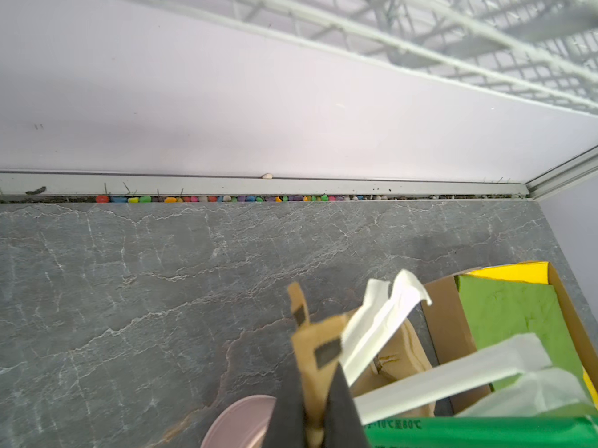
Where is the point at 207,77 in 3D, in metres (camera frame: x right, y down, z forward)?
(-0.070, -0.106, 0.229)

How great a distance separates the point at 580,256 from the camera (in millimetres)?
563

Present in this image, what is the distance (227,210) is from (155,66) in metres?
0.143

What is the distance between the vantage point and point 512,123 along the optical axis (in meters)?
0.389

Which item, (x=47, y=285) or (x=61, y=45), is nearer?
(x=61, y=45)

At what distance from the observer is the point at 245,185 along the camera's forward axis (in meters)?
0.353

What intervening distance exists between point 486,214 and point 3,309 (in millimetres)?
593

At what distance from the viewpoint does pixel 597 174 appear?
20.88 inches

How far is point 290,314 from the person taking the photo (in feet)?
0.995

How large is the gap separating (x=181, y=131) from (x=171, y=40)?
88mm

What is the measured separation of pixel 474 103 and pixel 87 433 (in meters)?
0.453

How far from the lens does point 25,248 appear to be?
244mm

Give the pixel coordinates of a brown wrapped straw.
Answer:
(311, 342)

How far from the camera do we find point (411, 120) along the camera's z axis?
0.335 m

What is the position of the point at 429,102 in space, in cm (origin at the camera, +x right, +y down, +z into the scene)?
(14.0, -12.2, 31.3)

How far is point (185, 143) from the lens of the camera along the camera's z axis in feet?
0.954

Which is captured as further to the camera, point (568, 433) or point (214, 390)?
point (214, 390)
